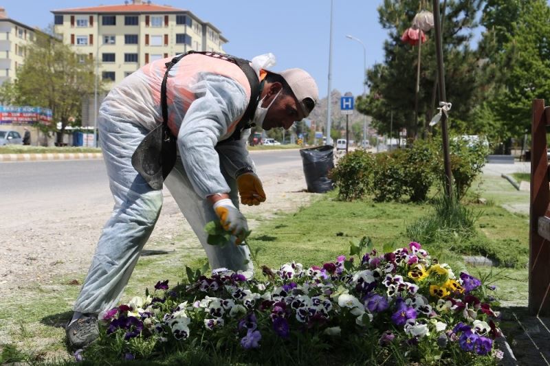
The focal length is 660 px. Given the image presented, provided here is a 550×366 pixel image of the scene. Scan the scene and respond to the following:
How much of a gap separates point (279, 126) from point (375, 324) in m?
1.13

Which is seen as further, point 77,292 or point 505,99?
point 505,99

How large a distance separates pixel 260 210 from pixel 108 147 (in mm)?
7270

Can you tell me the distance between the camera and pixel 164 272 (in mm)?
5277

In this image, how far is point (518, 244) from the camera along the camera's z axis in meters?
6.77

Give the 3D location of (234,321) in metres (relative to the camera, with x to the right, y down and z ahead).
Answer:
(-0.19, 0.67, 3.20)

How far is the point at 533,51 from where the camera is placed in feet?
137

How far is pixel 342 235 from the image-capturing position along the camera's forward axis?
7500 mm

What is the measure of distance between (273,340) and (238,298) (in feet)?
1.34

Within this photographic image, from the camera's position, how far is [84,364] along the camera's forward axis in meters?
2.95

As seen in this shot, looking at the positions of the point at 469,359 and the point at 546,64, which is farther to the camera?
the point at 546,64

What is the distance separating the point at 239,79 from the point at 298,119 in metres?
0.39

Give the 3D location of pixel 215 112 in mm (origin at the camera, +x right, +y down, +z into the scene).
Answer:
(-277, -330, 3096)

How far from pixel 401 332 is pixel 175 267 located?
2.84m

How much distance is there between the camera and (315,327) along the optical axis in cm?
312

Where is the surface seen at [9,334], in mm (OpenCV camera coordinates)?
(-1410, 806, 3523)

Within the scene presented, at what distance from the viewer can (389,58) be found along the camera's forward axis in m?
29.2

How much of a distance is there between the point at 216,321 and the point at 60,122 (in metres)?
61.0

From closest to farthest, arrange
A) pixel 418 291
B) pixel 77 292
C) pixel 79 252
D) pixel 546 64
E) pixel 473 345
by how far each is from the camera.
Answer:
1. pixel 473 345
2. pixel 418 291
3. pixel 77 292
4. pixel 79 252
5. pixel 546 64

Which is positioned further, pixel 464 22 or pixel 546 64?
pixel 546 64

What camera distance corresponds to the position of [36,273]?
5281 mm

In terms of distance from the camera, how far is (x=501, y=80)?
26578 mm

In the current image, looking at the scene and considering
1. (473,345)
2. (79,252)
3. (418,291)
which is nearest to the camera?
(473,345)
